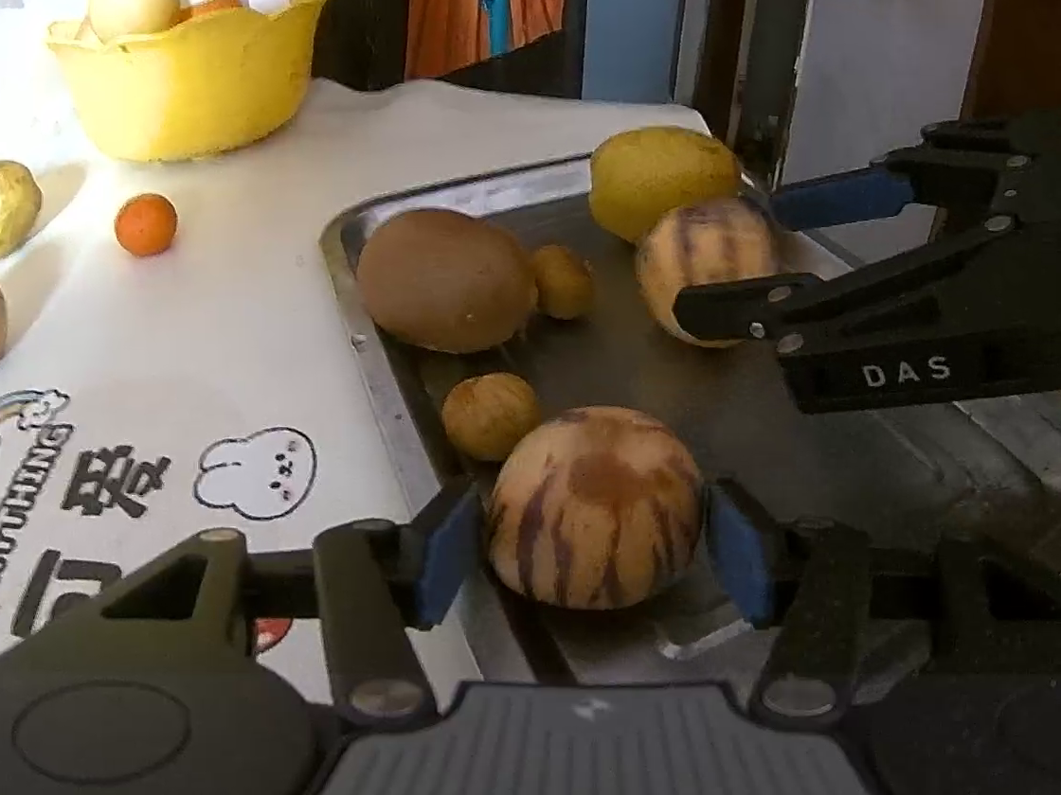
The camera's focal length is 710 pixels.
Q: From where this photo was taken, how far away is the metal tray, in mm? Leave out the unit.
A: 205
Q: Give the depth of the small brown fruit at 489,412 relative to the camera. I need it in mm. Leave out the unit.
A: 198
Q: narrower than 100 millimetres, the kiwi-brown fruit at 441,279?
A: Yes
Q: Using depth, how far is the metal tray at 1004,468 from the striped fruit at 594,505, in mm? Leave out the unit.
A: 153
